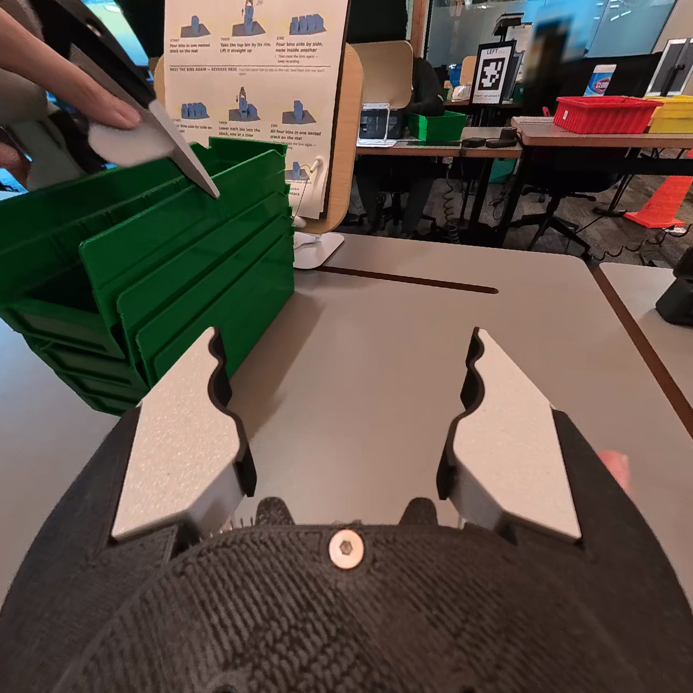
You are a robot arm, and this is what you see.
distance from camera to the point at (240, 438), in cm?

7.4 cm

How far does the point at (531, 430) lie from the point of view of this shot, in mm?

76 mm

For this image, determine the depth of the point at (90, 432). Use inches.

11.4 in

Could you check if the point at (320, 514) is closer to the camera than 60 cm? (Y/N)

Y

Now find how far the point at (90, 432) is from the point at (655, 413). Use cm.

56.8 cm

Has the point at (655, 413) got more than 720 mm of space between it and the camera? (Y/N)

N

